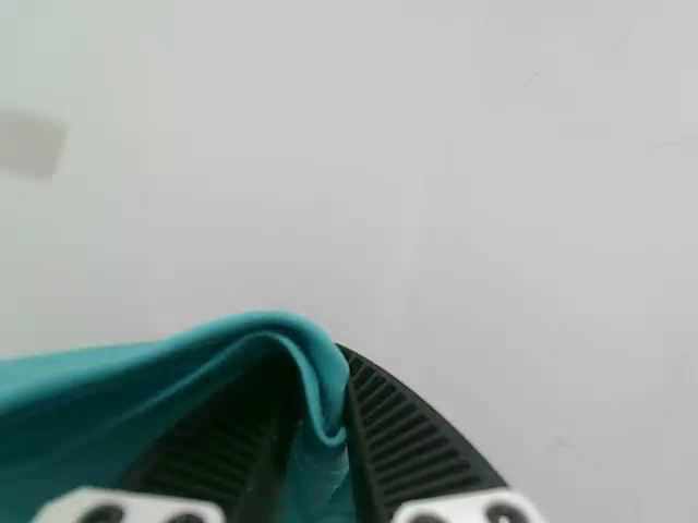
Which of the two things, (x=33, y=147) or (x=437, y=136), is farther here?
(x=437, y=136)

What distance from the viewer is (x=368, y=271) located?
695 mm

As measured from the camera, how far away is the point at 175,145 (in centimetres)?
55.1

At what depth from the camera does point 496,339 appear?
24.03 inches

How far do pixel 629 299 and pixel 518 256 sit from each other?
0.425 feet

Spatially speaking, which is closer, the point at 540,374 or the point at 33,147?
the point at 33,147

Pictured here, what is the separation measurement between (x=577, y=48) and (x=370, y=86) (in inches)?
10.09

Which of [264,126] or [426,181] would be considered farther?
[426,181]

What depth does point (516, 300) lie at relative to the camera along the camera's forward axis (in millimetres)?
606

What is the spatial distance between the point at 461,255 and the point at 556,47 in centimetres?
28.2

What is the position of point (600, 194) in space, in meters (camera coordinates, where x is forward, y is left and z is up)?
(0.580, -0.283, 0.080)

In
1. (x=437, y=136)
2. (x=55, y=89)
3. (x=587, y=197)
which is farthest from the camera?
(x=437, y=136)

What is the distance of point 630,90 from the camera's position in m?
0.574

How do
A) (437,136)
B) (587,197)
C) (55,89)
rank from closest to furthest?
(55,89) < (587,197) < (437,136)

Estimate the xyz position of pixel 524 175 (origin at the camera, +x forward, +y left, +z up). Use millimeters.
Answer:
(619, -207, 108)

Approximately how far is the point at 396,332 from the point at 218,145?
1.093 ft

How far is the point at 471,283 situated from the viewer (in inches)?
24.76

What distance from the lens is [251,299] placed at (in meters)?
0.629

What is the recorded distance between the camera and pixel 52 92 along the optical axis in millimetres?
485

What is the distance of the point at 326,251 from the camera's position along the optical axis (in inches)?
26.03

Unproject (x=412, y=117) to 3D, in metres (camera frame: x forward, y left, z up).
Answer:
(0.665, -0.072, 0.196)

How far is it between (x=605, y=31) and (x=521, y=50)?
96 millimetres

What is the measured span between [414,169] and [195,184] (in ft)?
0.961
